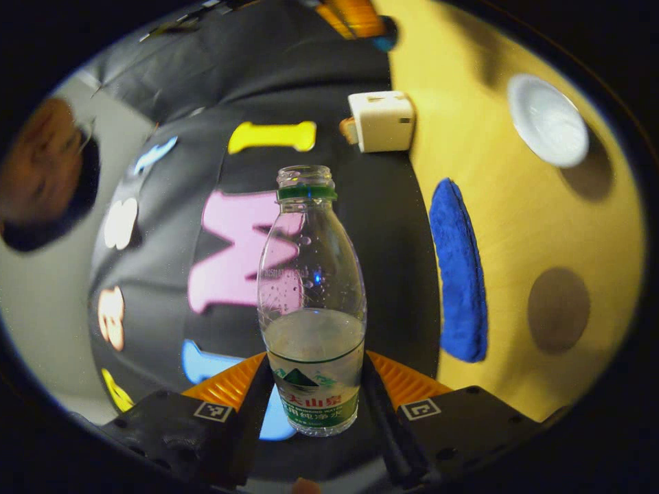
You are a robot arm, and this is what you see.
Of the point at (316, 299) and the point at (204, 360), the more distant from the viewpoint is the point at (204, 360).
A straight line from the point at (483, 278) to the point at (436, 360) would be 29.6 centimetres long.
The image puts the point at (171, 364) at a depth of 39.4 centimetres.
From the point at (204, 360) to the point at (225, 274) it is 24.7 centimetres.
From the viewpoint of this photo, the point at (225, 274) is 47.1 centimetres away.
The distance from the point at (316, 299) to the point at (236, 226) is 48.3 centimetres.
